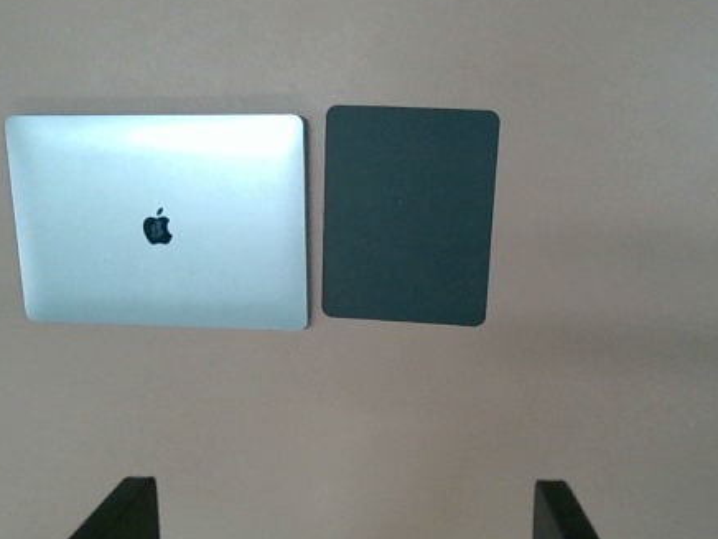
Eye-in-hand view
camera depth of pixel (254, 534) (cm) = 70.7
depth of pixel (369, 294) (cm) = 63.9
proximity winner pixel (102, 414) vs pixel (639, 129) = pixel (639, 129)
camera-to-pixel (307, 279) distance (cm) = 64.0
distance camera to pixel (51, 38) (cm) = 63.2
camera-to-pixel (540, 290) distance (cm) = 61.6
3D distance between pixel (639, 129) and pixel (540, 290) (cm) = 17.5
